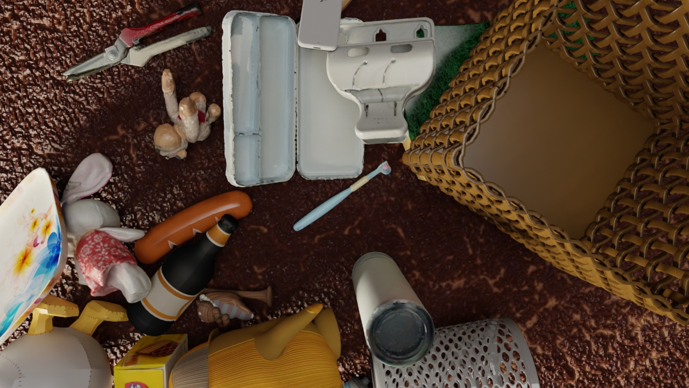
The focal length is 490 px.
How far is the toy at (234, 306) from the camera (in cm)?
65.1
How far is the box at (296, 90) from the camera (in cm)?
61.4
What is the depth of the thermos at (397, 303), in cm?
57.0
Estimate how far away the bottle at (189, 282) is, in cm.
62.5
